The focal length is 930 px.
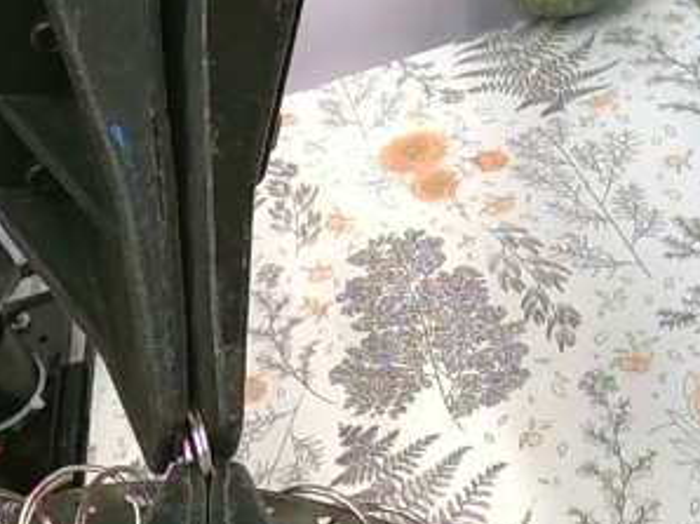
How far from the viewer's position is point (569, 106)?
0.64 metres

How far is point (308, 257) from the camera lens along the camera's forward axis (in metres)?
0.59

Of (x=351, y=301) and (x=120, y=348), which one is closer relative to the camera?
(x=120, y=348)

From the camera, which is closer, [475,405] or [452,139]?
[475,405]

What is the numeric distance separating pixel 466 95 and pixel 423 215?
123 mm

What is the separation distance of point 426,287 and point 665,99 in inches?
7.97

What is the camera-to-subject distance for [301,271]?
0.58m

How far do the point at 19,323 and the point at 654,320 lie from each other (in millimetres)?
394

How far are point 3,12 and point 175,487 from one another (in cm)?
9.3

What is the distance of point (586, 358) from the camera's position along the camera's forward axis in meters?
0.48

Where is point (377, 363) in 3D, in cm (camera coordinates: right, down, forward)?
(1.4, 5.6, 51.5)

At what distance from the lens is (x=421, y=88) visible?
69.9cm

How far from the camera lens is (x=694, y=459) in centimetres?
43.0

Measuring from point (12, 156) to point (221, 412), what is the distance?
0.249 feet

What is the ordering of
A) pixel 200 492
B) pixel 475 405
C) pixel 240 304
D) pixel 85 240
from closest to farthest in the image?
pixel 200 492, pixel 240 304, pixel 85 240, pixel 475 405

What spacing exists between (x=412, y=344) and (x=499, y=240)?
0.289 ft

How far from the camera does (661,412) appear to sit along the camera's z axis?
45.1 cm

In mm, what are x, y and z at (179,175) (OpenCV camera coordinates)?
(-27, -14, 147)

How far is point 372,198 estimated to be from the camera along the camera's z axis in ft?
2.04

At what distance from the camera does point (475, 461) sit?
0.45 metres

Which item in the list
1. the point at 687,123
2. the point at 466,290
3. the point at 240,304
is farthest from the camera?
the point at 687,123

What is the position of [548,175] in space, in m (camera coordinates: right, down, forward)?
(0.119, -0.051, 0.595)

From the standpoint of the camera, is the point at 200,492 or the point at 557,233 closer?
the point at 200,492
